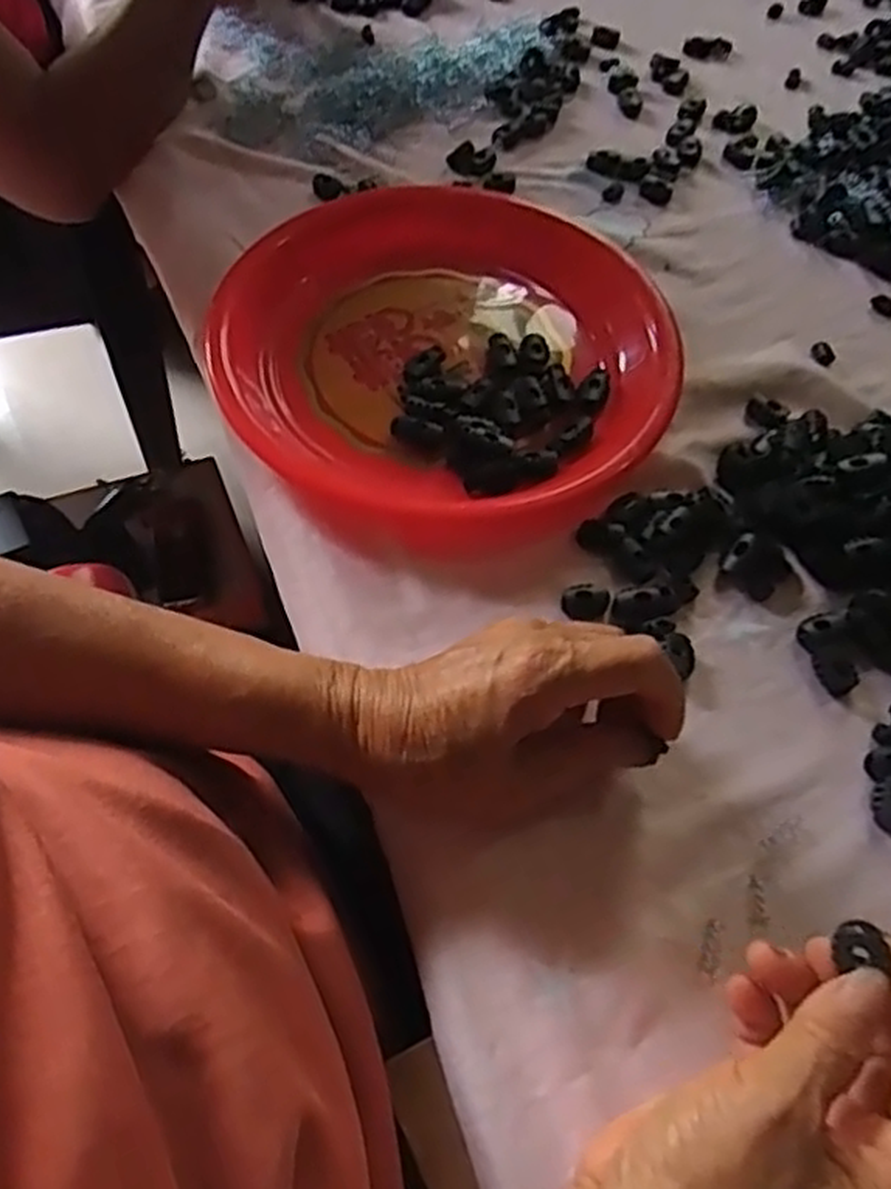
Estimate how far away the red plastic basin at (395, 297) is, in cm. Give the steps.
Edges: (205, 366), (685, 366)
Real size ~ 27.4 cm
Size in pixels = 685 - 205 = 480 px
Focal length ~ 880 px
Distance = focal length * real size / size in pixels = 880 * 27.4 / 480 = 50.2 cm
